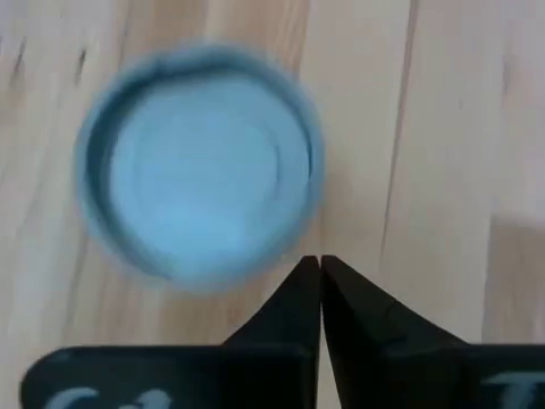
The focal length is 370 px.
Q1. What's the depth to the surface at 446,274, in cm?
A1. 14.5 centimeters

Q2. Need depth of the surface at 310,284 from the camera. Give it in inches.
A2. 3.3 inches

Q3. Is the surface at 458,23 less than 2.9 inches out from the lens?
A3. no

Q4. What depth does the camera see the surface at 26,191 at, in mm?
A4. 155 millimeters

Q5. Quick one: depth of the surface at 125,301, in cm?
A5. 14.8 centimeters

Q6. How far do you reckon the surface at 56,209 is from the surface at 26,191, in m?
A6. 0.015 meters

